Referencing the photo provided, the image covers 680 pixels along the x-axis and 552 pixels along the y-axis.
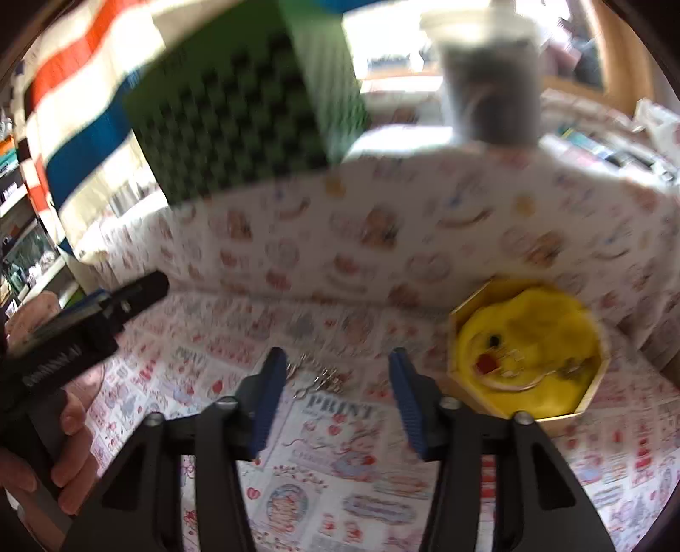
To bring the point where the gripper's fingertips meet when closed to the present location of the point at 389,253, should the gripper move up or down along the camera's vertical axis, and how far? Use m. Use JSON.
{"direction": "up", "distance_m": 0.062}

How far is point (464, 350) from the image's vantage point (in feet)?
0.518

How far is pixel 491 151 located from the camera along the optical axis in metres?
0.124

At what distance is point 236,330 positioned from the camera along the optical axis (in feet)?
0.845

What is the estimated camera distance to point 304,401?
0.187 metres

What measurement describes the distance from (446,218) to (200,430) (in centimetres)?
17.8

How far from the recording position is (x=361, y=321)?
0.234 meters

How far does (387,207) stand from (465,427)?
14.6cm

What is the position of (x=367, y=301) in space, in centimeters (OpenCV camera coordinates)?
(2.8, 1.5, 24.7)

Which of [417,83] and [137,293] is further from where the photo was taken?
[417,83]

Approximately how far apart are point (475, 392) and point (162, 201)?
0.355 meters

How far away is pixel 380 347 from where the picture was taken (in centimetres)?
21.0

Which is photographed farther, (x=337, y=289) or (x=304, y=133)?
(x=337, y=289)

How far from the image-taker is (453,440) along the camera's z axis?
57 mm

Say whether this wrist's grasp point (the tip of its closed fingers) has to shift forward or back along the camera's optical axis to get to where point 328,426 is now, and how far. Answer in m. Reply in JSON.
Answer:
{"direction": "forward", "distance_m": 0.038}

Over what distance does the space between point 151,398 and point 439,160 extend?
33.6cm

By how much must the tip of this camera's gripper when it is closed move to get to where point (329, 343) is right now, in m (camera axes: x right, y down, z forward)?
(-0.009, 0.013, 0.096)

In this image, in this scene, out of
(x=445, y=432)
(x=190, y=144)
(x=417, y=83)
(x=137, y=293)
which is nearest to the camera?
(x=445, y=432)

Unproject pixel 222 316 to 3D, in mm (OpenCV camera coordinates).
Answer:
(-135, 36, 280)

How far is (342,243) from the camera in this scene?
207 mm

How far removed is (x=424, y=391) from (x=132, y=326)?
0.461m

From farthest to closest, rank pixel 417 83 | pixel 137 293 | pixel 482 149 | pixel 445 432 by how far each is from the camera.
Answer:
pixel 417 83
pixel 482 149
pixel 137 293
pixel 445 432

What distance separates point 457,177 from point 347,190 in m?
0.075

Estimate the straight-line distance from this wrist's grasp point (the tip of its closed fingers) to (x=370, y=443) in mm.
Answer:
74

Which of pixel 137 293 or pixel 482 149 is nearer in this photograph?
pixel 137 293

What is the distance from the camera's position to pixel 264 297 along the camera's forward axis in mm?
291

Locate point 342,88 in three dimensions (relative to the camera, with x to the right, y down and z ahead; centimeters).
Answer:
(0.3, -14.6, 15.1)
